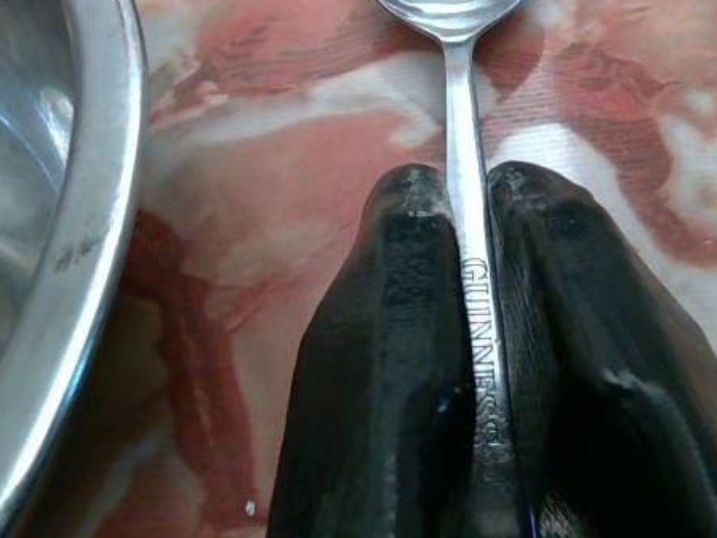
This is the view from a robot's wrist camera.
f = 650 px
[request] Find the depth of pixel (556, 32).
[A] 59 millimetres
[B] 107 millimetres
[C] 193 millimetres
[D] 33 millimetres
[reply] [B]
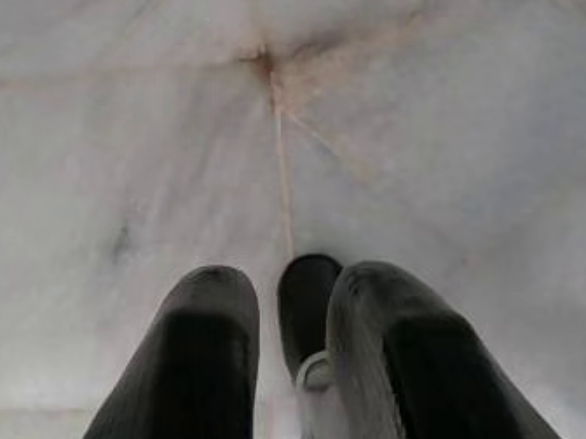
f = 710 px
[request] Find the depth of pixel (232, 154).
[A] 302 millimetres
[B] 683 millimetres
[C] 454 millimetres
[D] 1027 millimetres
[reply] [B]
